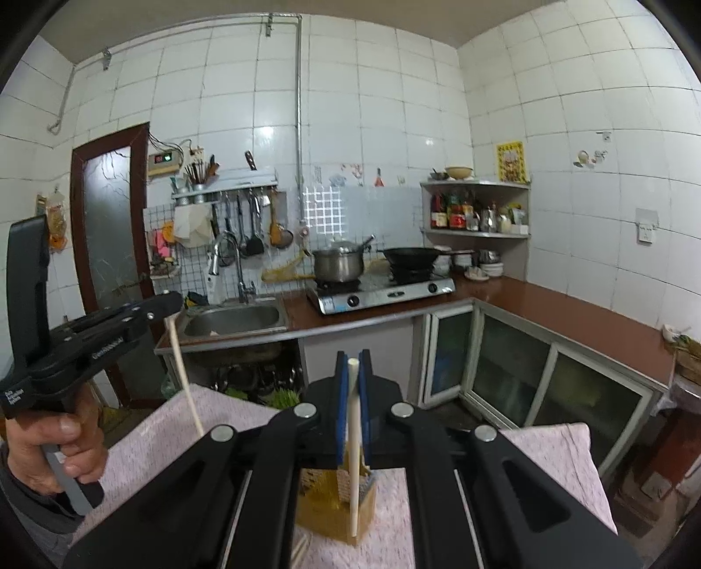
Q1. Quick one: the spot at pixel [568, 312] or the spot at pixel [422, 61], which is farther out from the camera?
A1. the spot at pixel [422, 61]

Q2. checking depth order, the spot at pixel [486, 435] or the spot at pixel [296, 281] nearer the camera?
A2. The spot at pixel [486, 435] is closer.

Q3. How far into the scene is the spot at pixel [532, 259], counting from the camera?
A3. Estimated at 1.49m.

